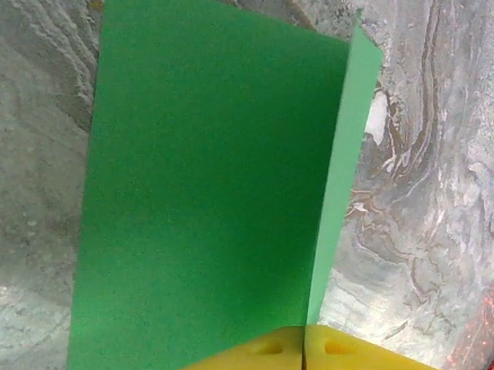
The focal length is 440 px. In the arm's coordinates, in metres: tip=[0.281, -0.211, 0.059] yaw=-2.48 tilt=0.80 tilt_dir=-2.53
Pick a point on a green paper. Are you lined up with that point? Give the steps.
Green paper: at (200, 204)
Where the gripper would land if lowered straight down: (226, 292)
Gap right in the picture: about 0.000 m
Gap up in the picture: about 0.023 m
Picture right, in the arm's axes = (cos(yaw), sin(yaw)) = (cos(-2.48), sin(-2.48)) = (-0.789, -0.614)
Picture up, in the arm's axes = (-sin(yaw), cos(yaw)) = (0.614, -0.789)
Move = gap right * picture right + gap up * picture up = 0.000 * (-0.789, -0.614) + 0.023 * (0.614, -0.789) = (0.014, -0.018) m
Goal = tip + move = (0.281, -0.211) + (0.014, -0.018) = (0.295, -0.229) m
Length of the move = sqrt(0.014^2 + (-0.018)^2) = 0.023 m
Lined up (within 0.02 m)? 0.023 >= 0.02, so no
